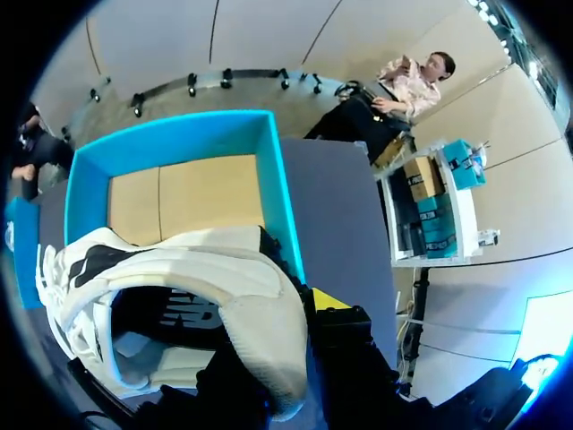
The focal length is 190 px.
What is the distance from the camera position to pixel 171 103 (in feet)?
3.37

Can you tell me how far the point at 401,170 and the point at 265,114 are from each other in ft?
4.22

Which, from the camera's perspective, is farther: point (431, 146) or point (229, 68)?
point (229, 68)

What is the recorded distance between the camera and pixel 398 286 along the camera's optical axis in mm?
1491

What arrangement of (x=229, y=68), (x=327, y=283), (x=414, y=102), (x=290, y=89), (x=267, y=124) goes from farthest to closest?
1. (x=290, y=89)
2. (x=229, y=68)
3. (x=414, y=102)
4. (x=327, y=283)
5. (x=267, y=124)

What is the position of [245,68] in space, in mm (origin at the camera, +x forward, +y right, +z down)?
(1195, -462, -1314)

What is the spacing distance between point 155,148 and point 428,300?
213.0 centimetres

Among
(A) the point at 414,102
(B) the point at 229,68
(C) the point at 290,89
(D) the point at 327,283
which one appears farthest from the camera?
(C) the point at 290,89

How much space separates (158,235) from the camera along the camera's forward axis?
0.28 metres

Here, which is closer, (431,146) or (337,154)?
(337,154)

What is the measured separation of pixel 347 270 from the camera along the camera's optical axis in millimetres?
414

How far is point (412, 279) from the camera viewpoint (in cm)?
155.9

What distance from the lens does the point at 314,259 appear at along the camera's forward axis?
39.3cm

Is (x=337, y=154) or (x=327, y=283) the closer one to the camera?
(x=327, y=283)

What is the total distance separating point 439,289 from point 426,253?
24.01 inches

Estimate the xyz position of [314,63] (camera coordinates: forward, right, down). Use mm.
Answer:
(1297, 144, -1454)

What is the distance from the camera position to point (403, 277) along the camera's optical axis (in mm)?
1522

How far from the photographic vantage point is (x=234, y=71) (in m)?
1.25

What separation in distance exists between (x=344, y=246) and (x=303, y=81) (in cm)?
180.5

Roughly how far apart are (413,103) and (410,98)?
0.150 feet

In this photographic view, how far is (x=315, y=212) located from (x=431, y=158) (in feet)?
3.94

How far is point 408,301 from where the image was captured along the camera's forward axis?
150.5 centimetres

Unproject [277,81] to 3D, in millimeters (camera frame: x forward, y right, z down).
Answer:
(1396, -204, -1277)
